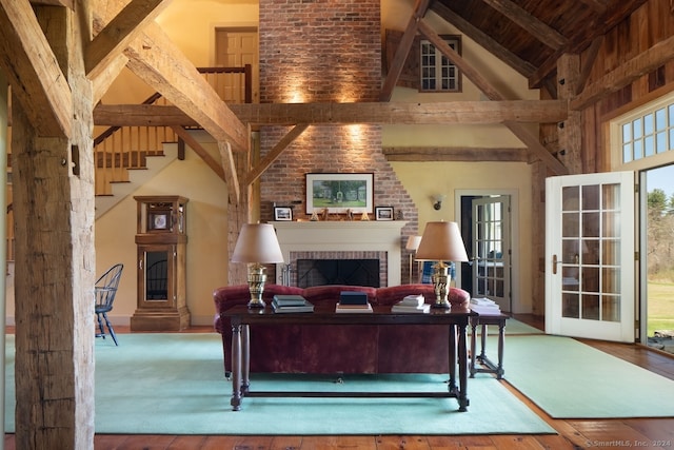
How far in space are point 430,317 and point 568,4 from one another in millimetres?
4896

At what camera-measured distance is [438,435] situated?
9.57 feet

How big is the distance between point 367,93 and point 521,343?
418 centimetres

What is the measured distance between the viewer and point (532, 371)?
171 inches

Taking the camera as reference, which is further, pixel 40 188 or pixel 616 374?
pixel 616 374

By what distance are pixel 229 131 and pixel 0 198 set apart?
10.9 feet

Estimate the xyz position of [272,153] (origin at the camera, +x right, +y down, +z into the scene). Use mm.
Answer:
(-898, -993, 6418)

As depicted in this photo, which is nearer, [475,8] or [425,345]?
[425,345]

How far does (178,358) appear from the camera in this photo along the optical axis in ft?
15.9

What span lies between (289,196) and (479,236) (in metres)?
3.67

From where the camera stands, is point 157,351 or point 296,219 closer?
point 157,351

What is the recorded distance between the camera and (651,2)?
4.87m

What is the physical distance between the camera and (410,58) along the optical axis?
783 cm

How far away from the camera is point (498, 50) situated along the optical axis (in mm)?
7785

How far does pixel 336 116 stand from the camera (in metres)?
6.31

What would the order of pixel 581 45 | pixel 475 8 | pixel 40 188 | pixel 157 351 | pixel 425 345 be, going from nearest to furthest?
pixel 40 188 → pixel 425 345 → pixel 157 351 → pixel 581 45 → pixel 475 8

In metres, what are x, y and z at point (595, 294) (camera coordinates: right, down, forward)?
(3.23, 0.87, 5.79)

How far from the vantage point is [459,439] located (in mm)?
2861

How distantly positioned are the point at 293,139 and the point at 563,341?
14.2 feet

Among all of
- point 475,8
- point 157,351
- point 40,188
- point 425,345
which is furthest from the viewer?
point 475,8

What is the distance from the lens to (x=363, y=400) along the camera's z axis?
11.6ft

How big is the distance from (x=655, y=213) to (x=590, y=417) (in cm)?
673

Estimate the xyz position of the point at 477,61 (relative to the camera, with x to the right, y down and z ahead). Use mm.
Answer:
(2399, -2785, 7898)
